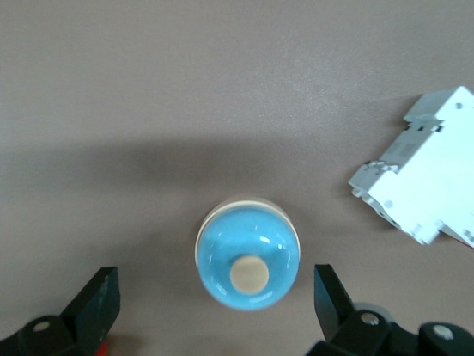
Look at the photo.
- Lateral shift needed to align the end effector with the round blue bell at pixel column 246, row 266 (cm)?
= right: 1.5
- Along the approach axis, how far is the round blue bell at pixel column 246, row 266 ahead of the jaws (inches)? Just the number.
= 0.3
